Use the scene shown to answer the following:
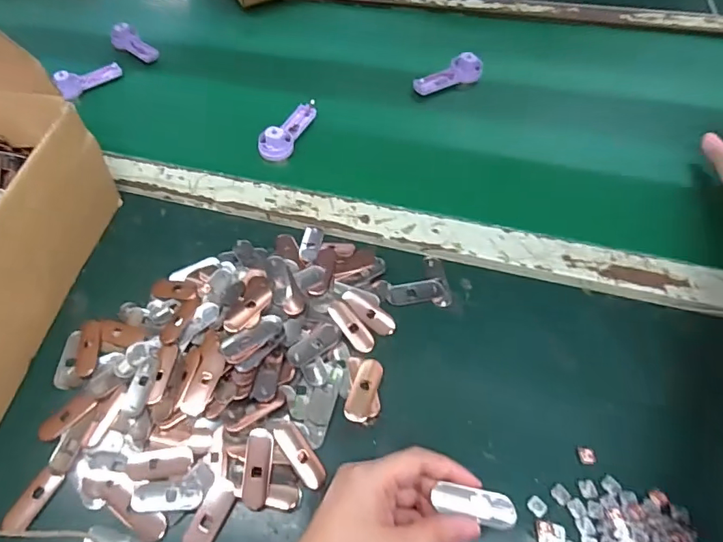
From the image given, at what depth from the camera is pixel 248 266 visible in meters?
0.449

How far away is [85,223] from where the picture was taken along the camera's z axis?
1.401 feet

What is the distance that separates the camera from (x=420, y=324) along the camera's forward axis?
44.0cm

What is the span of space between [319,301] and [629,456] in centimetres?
25.2

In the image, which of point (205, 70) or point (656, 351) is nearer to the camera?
point (656, 351)

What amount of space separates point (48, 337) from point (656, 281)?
53.6cm

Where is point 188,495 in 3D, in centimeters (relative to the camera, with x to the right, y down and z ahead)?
(-12.6, 15.9, 35.5)

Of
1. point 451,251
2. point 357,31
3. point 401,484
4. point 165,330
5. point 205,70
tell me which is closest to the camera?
point 401,484

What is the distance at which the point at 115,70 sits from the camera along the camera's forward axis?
0.601 meters

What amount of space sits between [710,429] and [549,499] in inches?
5.30

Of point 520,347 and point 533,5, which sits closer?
point 520,347

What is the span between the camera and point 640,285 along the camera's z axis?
469 millimetres

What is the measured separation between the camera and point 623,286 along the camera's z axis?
18.43 inches

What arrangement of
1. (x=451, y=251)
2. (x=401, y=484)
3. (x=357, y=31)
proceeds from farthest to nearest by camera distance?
(x=357, y=31) → (x=451, y=251) → (x=401, y=484)

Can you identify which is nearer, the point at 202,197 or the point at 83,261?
the point at 83,261

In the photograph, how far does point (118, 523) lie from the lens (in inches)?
13.56

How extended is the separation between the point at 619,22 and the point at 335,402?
663 millimetres

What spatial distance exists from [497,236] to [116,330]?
1.189 feet

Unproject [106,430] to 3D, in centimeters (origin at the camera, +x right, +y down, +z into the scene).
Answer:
(-20.0, 12.3, 37.1)

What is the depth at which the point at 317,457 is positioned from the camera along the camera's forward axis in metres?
0.378

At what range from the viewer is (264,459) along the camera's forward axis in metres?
0.367

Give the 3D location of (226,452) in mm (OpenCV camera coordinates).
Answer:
(-103, 134, 371)

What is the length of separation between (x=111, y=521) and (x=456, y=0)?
0.762m
